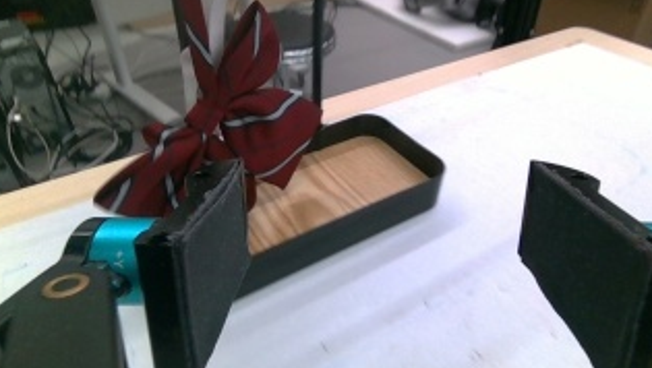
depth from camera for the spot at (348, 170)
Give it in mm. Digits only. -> 348
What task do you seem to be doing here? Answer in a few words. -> Possibly handling the bow at the tray
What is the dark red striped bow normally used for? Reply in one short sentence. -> It is normally worn or attached as a decoration.
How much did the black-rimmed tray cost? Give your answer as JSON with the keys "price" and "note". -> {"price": null, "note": "The price can't be told from the photo."}
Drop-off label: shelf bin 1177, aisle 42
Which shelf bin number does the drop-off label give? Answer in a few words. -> Shelf bin 1177
